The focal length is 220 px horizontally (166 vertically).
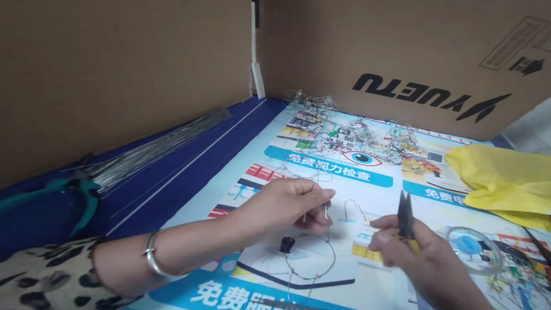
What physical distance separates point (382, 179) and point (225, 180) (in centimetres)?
26.9

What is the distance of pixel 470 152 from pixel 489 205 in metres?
0.167

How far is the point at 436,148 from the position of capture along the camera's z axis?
47.2 centimetres

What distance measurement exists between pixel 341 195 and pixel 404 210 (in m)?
0.145

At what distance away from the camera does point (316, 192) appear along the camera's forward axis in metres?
0.238

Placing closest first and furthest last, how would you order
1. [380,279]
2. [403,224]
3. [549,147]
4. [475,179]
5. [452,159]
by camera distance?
[403,224]
[380,279]
[475,179]
[452,159]
[549,147]

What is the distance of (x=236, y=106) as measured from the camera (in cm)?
54.1

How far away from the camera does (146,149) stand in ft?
1.273

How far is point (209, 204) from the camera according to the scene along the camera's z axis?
31.7 centimetres

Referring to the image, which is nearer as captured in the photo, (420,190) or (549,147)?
(420,190)

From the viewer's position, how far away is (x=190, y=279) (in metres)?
0.244

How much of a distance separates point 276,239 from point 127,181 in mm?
231

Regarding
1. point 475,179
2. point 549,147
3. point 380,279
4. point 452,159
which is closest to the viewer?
point 380,279

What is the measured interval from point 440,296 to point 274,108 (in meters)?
0.533

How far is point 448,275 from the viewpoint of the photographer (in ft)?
0.502

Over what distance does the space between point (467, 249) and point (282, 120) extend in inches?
18.03

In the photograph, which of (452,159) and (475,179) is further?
(452,159)

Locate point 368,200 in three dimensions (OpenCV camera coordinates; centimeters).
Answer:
(15.2, 9.9, 33.3)

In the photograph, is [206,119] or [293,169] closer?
[293,169]

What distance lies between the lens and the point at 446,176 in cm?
39.1

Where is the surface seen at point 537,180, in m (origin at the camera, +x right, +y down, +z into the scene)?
(0.460, 0.059, 0.299)

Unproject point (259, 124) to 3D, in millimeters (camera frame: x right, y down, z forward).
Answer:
(-32, -87, 492)

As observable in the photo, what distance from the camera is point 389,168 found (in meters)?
0.397
